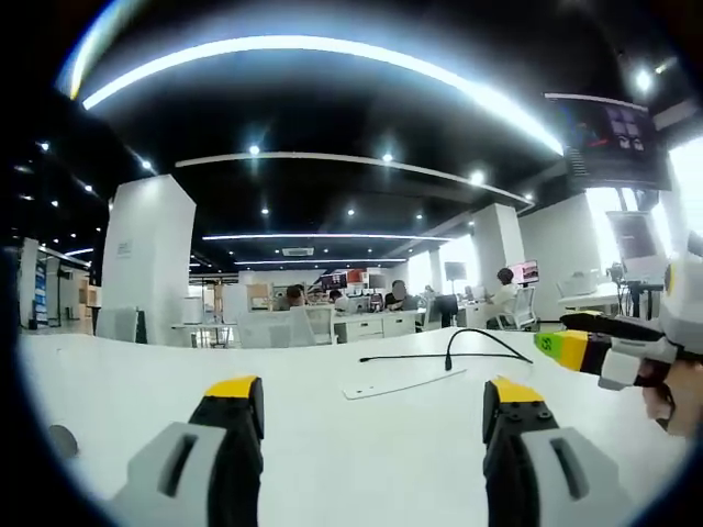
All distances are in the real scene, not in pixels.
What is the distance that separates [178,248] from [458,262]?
4635mm

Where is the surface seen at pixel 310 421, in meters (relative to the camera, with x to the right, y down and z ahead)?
(-0.095, 0.246, 0.313)

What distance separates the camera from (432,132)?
8.001 feet

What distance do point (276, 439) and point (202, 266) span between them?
651.5cm

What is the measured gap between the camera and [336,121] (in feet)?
7.242

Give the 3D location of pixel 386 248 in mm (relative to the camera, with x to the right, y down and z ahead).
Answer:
(463, -566, 6130)

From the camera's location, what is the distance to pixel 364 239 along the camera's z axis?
580.6 centimetres

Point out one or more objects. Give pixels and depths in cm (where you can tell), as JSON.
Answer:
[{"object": "flat white strip", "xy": [397, 385], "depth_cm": 45.9}, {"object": "black data cable", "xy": [448, 362]}, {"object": "white desk", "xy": [133, 385]}]

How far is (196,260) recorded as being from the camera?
495.7 cm

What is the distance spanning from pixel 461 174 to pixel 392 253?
319.5cm

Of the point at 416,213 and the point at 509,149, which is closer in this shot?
the point at 509,149

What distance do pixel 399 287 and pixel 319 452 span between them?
3699 millimetres

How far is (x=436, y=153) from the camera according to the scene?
9.387ft

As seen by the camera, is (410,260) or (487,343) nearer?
(487,343)

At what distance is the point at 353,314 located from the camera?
124.68 inches

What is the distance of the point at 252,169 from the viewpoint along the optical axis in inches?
110.19

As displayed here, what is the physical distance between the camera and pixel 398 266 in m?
6.391

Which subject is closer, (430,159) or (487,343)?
(487,343)
